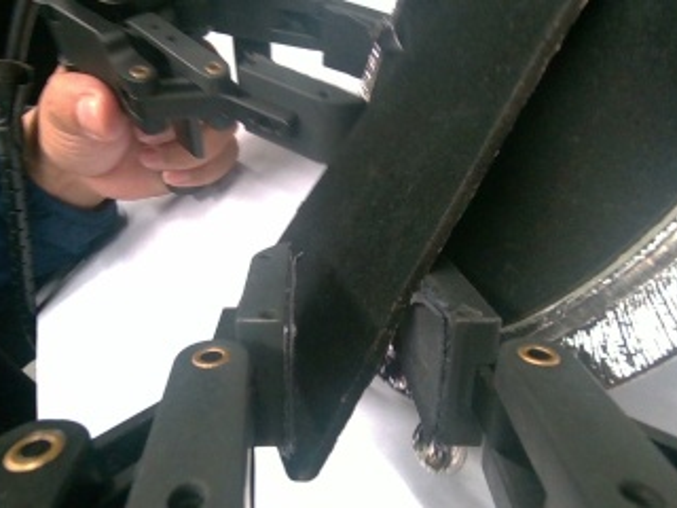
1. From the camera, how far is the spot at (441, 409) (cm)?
It's 7.3 cm away.
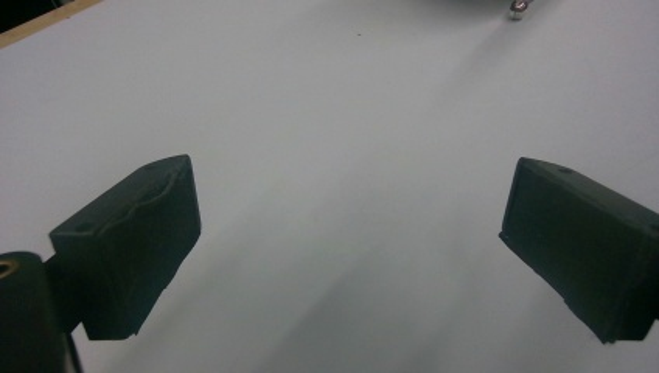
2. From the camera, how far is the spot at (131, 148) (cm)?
It's 19.4 cm away.
